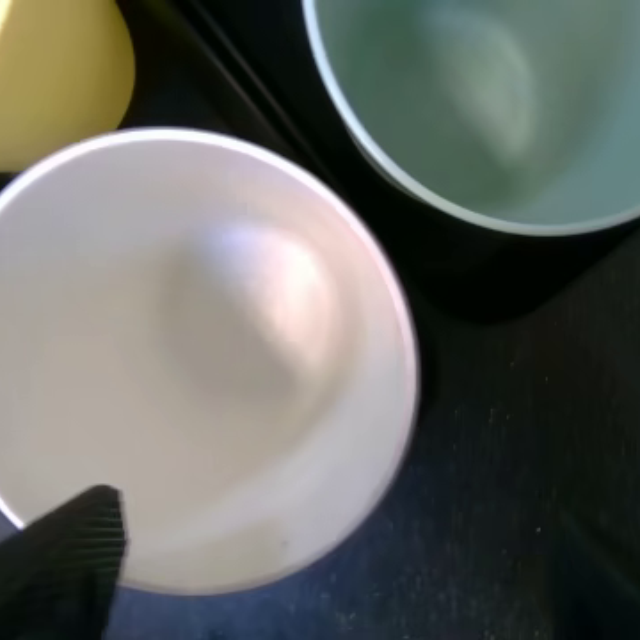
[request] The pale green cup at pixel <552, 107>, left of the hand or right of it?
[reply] right
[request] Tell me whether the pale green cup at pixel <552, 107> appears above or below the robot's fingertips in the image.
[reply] above
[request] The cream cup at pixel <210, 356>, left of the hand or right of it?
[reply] left
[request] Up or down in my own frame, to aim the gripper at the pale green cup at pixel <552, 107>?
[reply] up
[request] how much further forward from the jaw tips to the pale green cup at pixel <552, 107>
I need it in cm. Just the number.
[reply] 9.7
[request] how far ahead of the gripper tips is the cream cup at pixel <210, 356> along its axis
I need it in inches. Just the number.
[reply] 2.7
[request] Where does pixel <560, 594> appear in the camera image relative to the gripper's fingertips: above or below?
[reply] below
